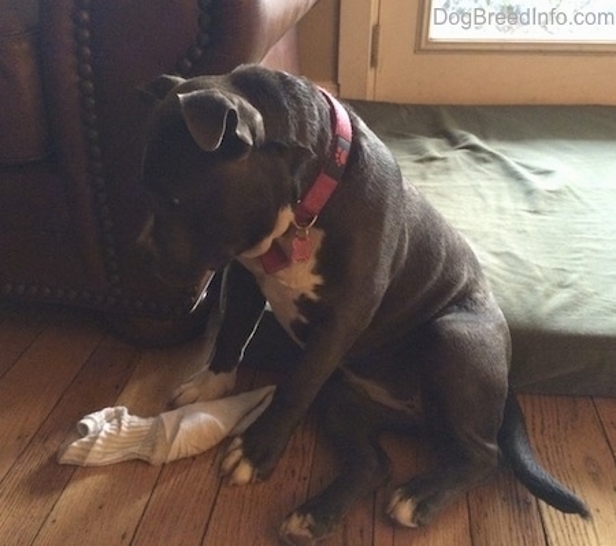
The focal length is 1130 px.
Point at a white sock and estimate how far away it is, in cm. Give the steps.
Location: (162, 430)
Edge pixels: (58, 455), (268, 403)
Span in the image = sqrt((268 - 58)**2 + (455 - 403)**2) = 216 px
Actual span ~ 20.0 cm
Depth = focal length * actual span / span in the image = 1130 * 20.0 / 216 = 104.6 cm
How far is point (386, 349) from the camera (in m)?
1.072
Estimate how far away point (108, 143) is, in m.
1.062
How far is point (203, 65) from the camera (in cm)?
101.8
